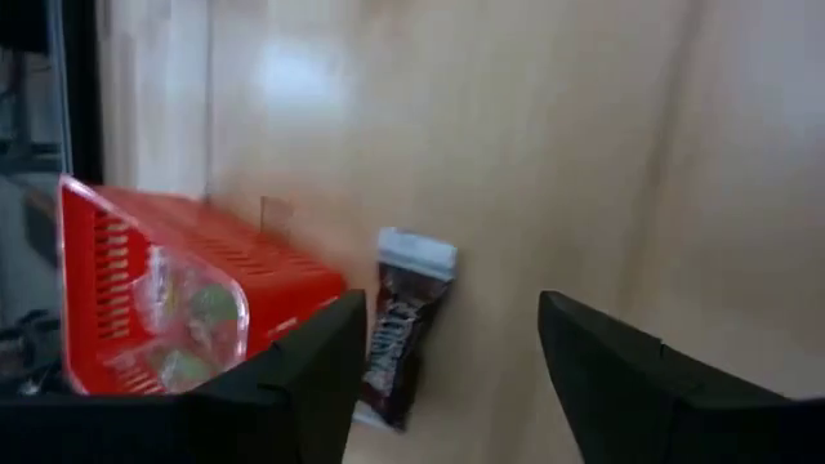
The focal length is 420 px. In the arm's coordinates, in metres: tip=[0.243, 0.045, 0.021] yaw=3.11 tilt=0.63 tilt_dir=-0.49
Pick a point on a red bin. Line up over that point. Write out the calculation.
Red bin: pixel (169, 297)
Where the gripper would land: (503, 286)
Offset right in the image ≈ -0.164 m
Offset up in the image ≈ -0.019 m
Image right, in the arm's axes = (cos(yaw), sin(yaw)) = (cos(3.11), sin(3.11)) = (-1.000, 0.032)
Image up, in the arm's axes = (-sin(yaw), cos(yaw)) = (-0.032, -1.000)
Move = offset right × image right + offset up × image up = -0.164 × (-1.000, 0.032) + (-0.019) × (-0.032, -1.000) = (0.165, 0.014) m
Target = tip + move = (0.243, 0.045) + (0.165, 0.014) = (0.408, 0.059) m
Length of the move = √(0.165² + 0.014²) = 0.166 m
Lined up before moving (within 0.02 m)? 0.166 ≥ 0.02, so no
